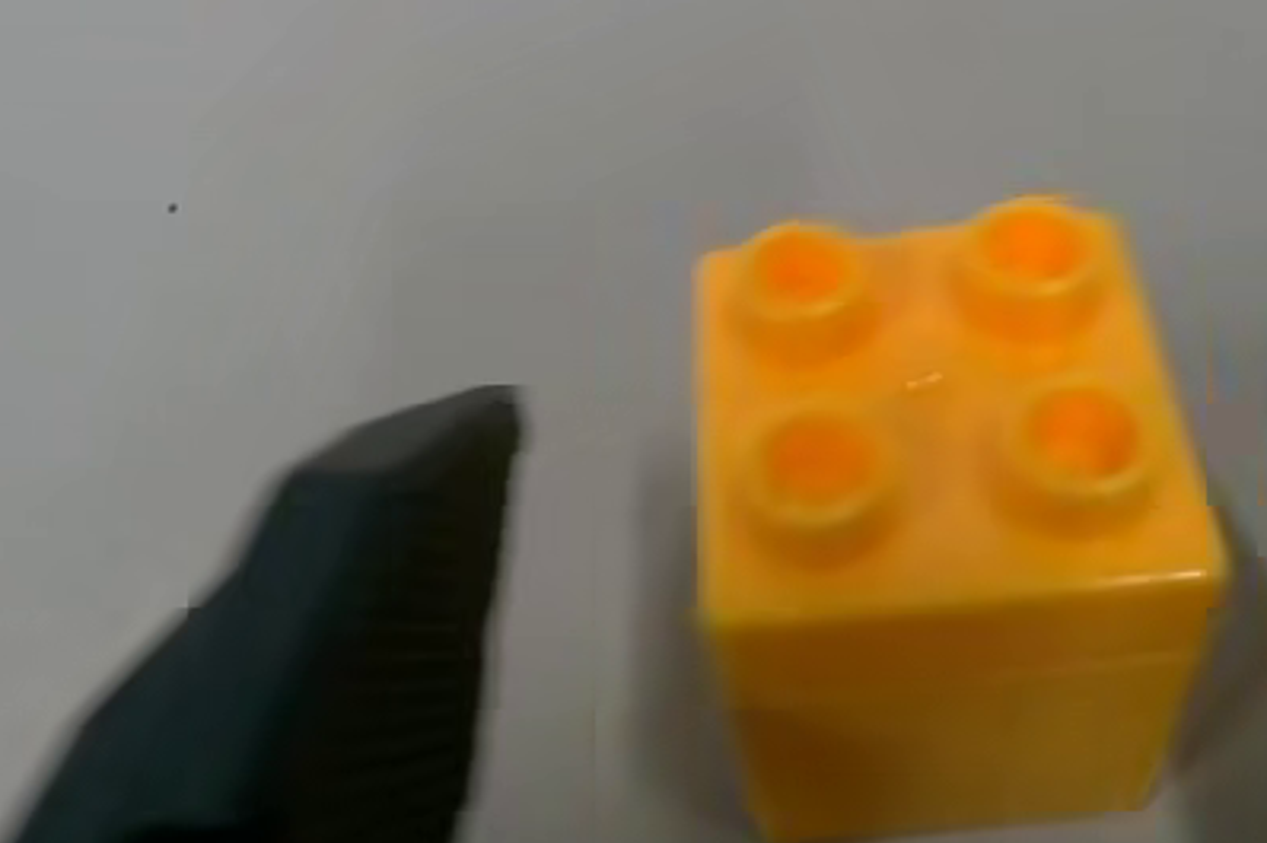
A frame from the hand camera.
<question>Confirm or deny: the yellow-orange cube seen at (966,551) is wider than 2 in. Answer in JSON.</question>
<answer>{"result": false}</answer>
<question>what length is the yellow-orange cube seen at (966,551)
(in inches) Answer in JSON.</question>
<answer>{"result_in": 1.8}</answer>
<question>How far off is the yellow-orange cube seen at (966,551) from whoever took this picture, in inches? Answer in JSON.</question>
<answer>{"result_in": 3.1}</answer>
